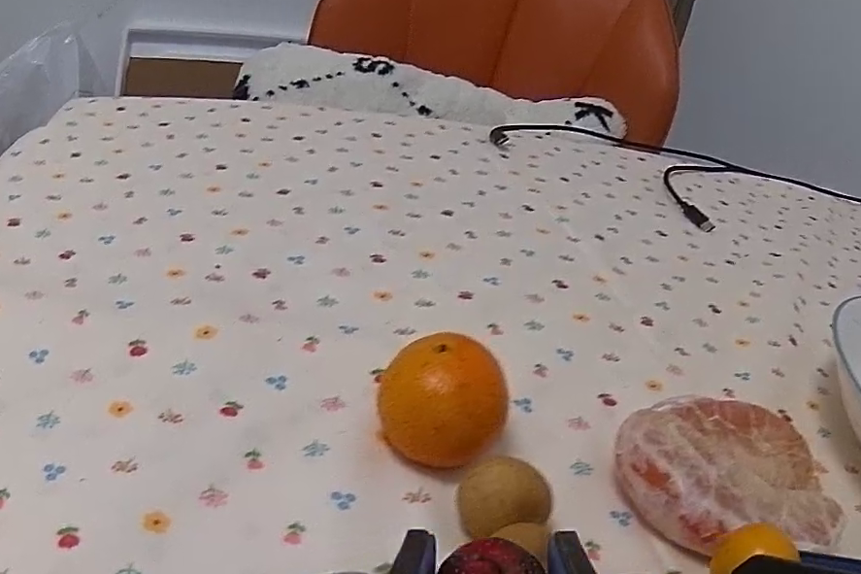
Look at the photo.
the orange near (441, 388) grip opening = 4.2 centimetres.
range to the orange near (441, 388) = 21.3 centimetres.
